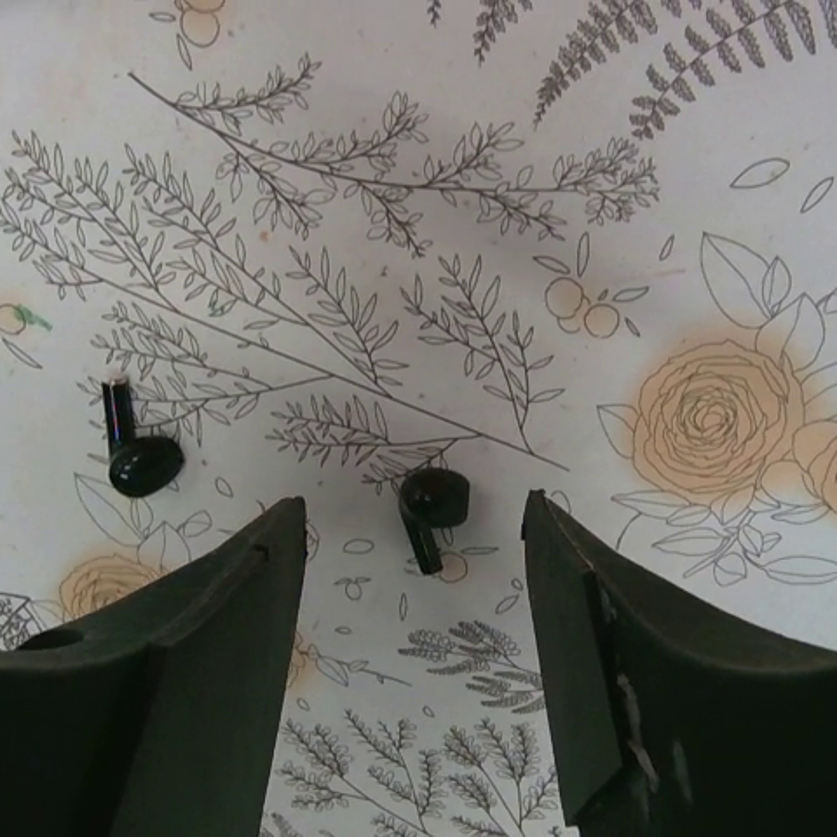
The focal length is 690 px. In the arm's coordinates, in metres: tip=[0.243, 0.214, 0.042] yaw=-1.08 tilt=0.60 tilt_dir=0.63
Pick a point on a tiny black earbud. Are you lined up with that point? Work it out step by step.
Tiny black earbud: at (433, 497)
Going straight down, the gripper lands at: (423, 481)
Offset right in the picture ≈ 0.003 m
Offset up in the picture ≈ -0.004 m
Picture right, in the arm's axes = (cos(yaw), sin(yaw)) = (cos(-1.08), sin(-1.08)) = (0.471, -0.882)
Picture up, in the arm's axes = (-sin(yaw), cos(yaw)) = (0.882, 0.471)
Move = offset right * picture right + offset up * picture up = 0.003 * (0.471, -0.882) + (-0.004) * (0.882, 0.471) = (-0.002, -0.005) m
Target = tip + move = (0.243, 0.214) + (-0.002, -0.005) = (0.241, 0.209) m
Distance to move = sqrt((-0.002)^2 + (-0.005)^2) = 0.005 m
Lined up (within 0.02 m)? 0.005 < 0.02, so yes
